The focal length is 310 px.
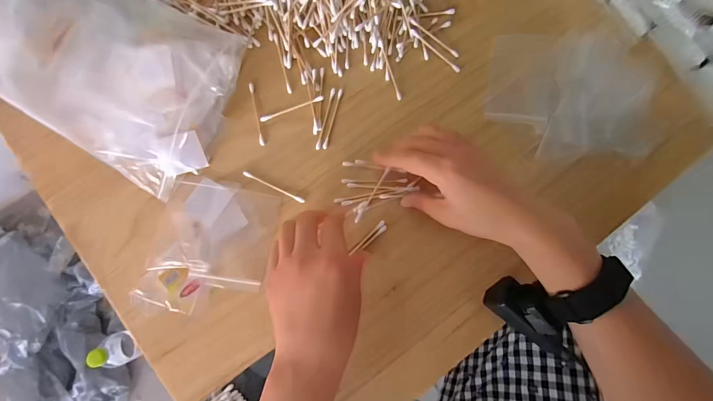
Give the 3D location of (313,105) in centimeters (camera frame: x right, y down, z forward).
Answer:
(-4.7, -10.3, 33.6)

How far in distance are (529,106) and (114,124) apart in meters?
0.433

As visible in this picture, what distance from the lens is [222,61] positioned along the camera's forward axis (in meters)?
0.304

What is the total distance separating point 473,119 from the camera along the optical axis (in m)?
0.350

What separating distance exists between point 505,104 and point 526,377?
12.36 inches

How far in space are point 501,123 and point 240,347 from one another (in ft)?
1.218

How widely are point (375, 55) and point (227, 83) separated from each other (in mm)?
163

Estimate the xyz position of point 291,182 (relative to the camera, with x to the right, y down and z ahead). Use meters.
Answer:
(-0.069, -0.019, 0.328)

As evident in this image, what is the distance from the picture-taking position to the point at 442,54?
1.159 ft

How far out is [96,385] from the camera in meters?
0.723

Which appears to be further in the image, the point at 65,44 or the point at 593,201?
the point at 593,201

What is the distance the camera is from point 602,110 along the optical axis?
1.178ft

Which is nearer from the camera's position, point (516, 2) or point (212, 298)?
point (212, 298)

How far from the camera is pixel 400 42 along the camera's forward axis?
35.0 centimetres

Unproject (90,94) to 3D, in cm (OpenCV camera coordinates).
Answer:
(-25.0, -10.0, 28.9)

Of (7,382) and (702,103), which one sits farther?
(7,382)

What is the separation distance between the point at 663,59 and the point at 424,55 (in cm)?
28.1

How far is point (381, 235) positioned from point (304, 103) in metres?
0.165

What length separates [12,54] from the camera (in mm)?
284

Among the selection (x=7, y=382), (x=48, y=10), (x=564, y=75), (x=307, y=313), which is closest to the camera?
(x=307, y=313)

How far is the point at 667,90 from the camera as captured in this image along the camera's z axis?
0.370 m

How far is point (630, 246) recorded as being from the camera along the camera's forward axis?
2.365 ft

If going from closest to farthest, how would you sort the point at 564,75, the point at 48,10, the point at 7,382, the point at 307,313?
the point at 307,313 → the point at 48,10 → the point at 564,75 → the point at 7,382
